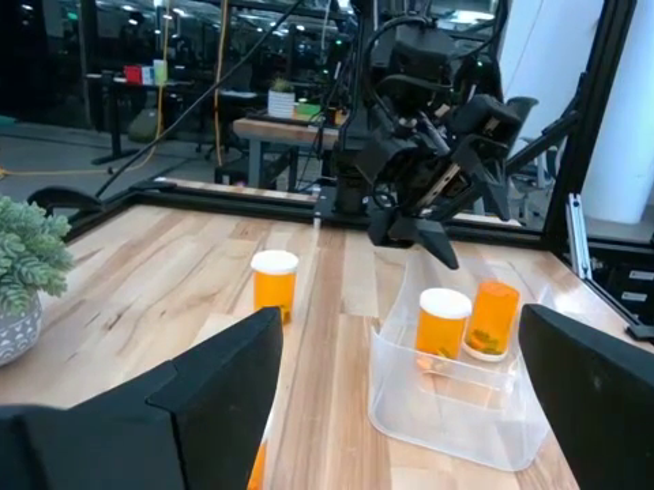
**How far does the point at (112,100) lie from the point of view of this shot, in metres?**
Roughly 3.906 m from the viewpoint.

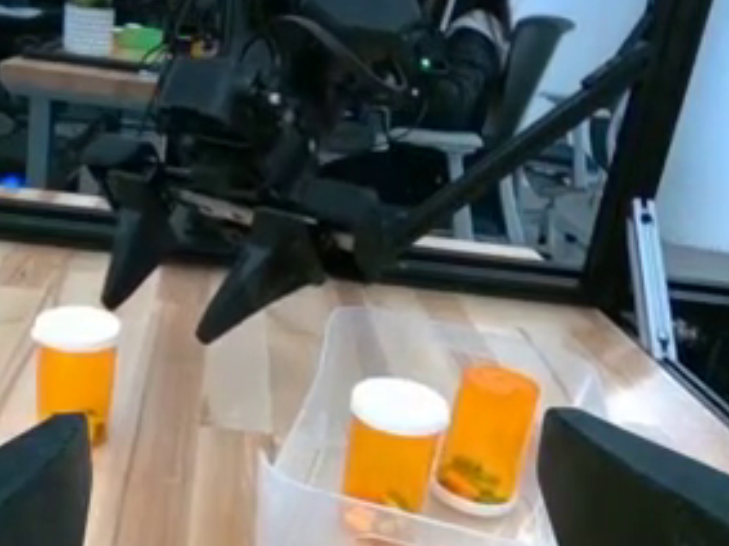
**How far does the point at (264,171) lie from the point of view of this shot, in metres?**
Roughly 0.457 m from the viewpoint.

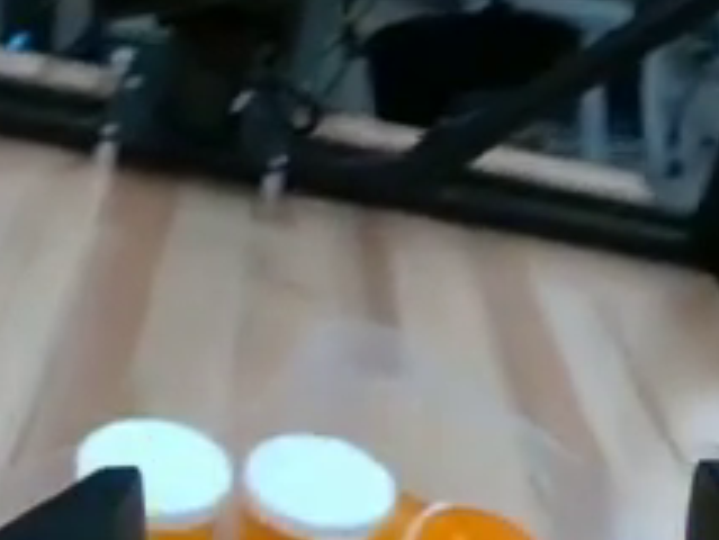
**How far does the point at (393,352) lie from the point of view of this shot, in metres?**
Roughly 0.573 m from the viewpoint.

